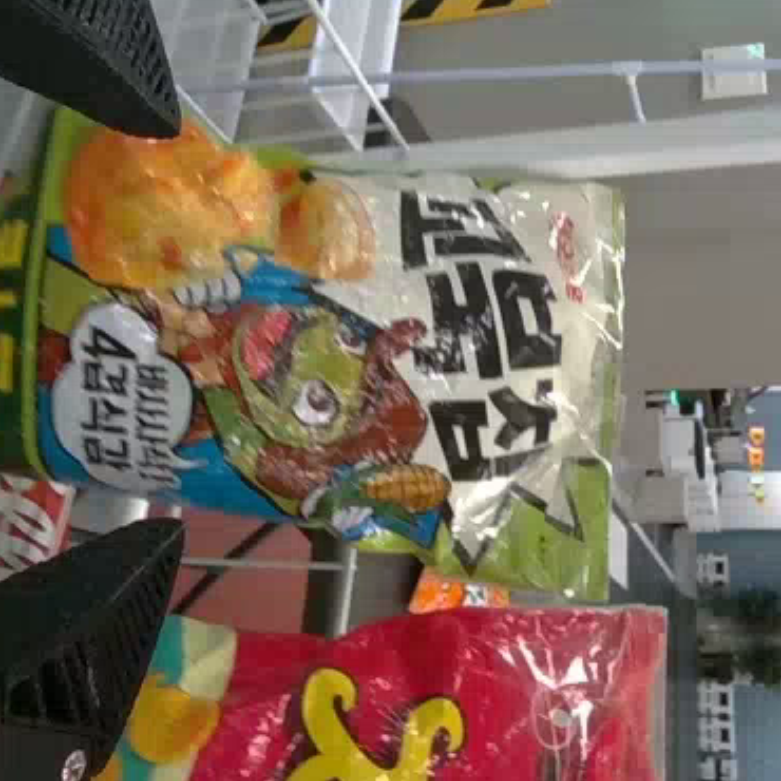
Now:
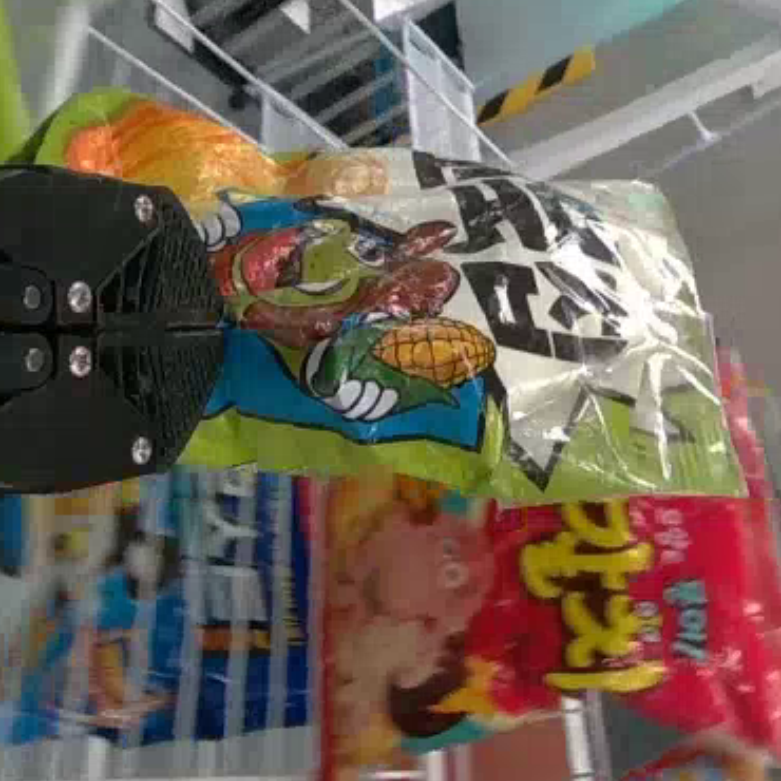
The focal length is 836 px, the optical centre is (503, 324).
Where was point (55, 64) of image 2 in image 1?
out of view
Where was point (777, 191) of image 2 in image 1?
[694, 203]
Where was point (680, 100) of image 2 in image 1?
[697, 152]
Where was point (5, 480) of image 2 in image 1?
on the gripper
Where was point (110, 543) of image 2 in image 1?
out of view
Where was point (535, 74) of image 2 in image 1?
out of view
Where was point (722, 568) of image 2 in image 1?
out of view
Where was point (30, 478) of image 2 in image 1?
on the gripper
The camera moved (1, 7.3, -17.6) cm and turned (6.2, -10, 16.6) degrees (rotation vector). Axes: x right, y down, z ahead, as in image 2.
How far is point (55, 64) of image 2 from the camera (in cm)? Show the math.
Same point in image 1: out of view, so can't triangulate
Depth ≈ 37.4 cm
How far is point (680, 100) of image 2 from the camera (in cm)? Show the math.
Same point in image 1: (697, 152)
Lens distortion: small
Without the rotation = (697, 152) rotated by (-6.2, 10, -16.6) degrees = (804, 166)
Parallax in x = 804 − 680 = 124 px
Pixels from centre = 804 − 503 = 301 px
Depth = (focal length × move right − pixels from centre × move ahead) / parallax = (836 × 1 − 301 × (-17.6)) / 124 = (836 − (-5297.6)) / 124 = 6133.6 / 124 = 49.5 cm
